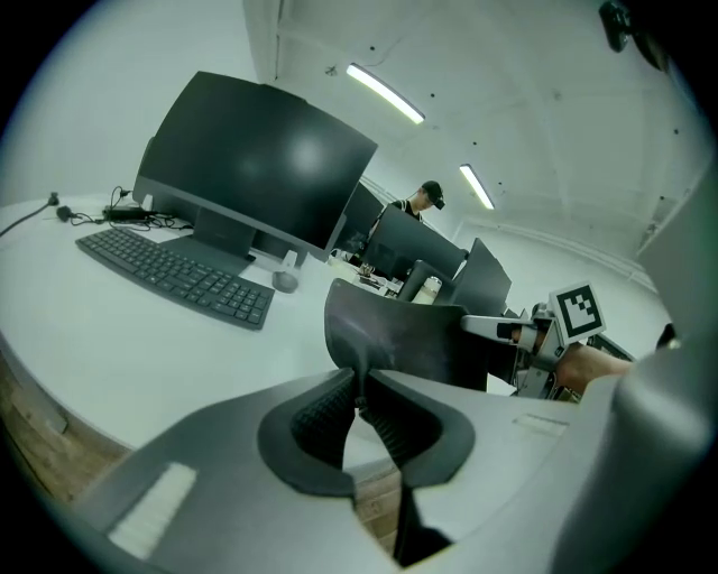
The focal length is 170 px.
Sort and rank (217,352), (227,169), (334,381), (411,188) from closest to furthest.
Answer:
(334,381)
(217,352)
(227,169)
(411,188)

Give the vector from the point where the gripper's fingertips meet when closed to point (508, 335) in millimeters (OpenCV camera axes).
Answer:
(172, 6, 49)

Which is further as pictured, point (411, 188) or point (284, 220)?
point (411, 188)

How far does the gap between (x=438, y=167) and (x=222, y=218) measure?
4198 millimetres

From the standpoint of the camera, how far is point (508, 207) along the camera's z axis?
112.39 inches

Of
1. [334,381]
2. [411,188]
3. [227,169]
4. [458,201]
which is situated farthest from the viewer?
[458,201]

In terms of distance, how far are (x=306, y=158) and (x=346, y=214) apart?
0.509 metres

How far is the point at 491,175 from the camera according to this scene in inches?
94.93

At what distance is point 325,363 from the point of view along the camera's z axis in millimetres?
246

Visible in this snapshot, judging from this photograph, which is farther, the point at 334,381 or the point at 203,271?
the point at 203,271

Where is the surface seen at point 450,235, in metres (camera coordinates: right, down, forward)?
(2.305, -1.274, 3.856)

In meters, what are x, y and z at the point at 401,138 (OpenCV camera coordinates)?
(0.858, -3.005, 2.722)

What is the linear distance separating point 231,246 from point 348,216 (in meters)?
0.593

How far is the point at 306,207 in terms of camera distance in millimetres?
357

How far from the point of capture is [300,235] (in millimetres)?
373

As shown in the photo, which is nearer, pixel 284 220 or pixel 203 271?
pixel 203 271

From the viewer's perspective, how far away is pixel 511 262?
2.751 meters

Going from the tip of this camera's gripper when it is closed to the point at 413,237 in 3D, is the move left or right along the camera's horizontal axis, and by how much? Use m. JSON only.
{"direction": "right", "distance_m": 0.307}

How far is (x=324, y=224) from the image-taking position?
0.384m

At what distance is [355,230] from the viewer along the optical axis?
3.040ft

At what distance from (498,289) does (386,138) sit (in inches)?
140.77

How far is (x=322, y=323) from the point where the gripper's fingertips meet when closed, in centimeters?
25.6

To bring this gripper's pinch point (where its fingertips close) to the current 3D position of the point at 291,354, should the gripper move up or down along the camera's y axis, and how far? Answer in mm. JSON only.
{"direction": "down", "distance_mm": 46}

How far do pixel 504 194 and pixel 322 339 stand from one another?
4.377 m

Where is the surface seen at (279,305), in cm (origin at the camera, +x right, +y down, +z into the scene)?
(-16.2, 3.9, 33.0)

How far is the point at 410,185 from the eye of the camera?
3.191 m

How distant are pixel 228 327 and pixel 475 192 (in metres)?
4.548
